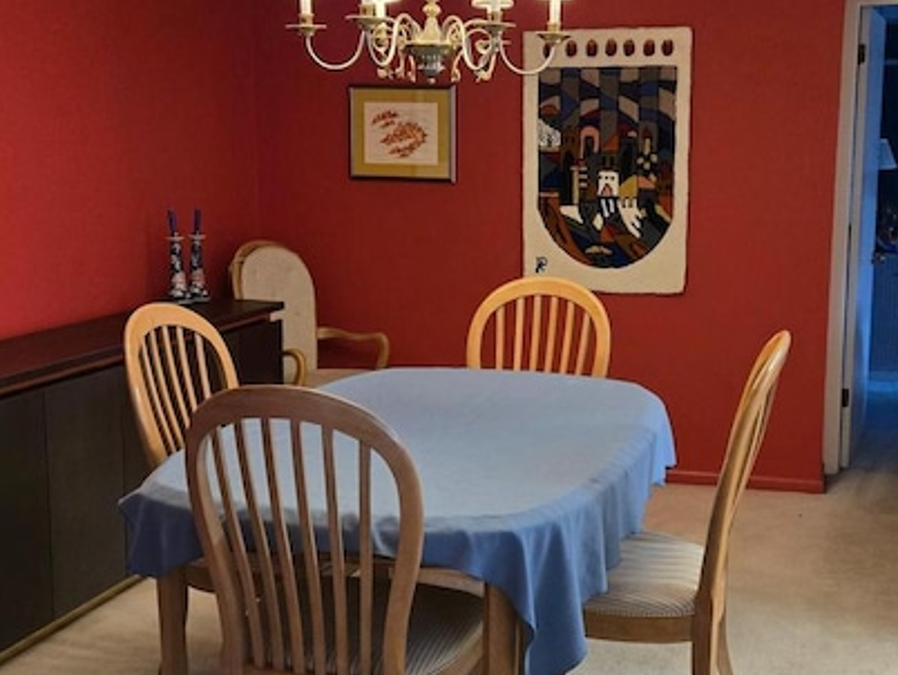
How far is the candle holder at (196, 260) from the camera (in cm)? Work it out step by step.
Opposite edges: (196, 226), (196, 303)
Real span ≈ 30.7 cm
Apparent span = 303 − 226 = 77 px
Focal length ≈ 1200 px
Distance from the camera = focal length × real span ÷ apparent span = 1200 × 30.7 ÷ 77 = 478.4 cm
